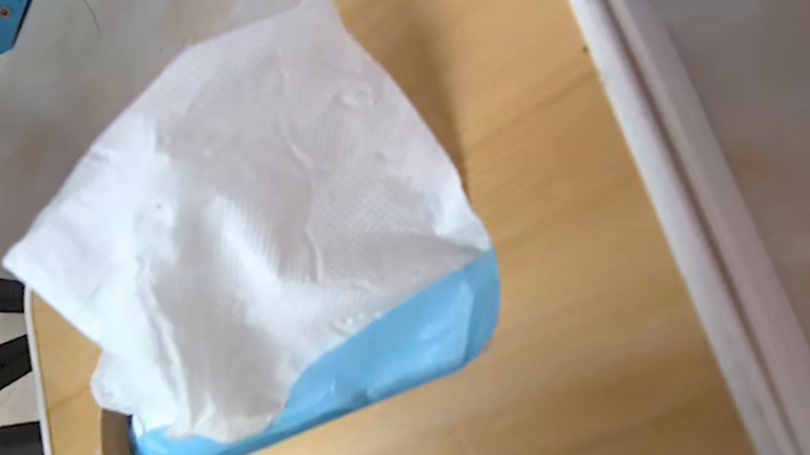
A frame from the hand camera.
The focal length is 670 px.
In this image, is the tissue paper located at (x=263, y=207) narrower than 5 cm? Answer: No.
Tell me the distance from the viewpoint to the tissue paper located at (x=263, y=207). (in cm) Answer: 11.2 cm.
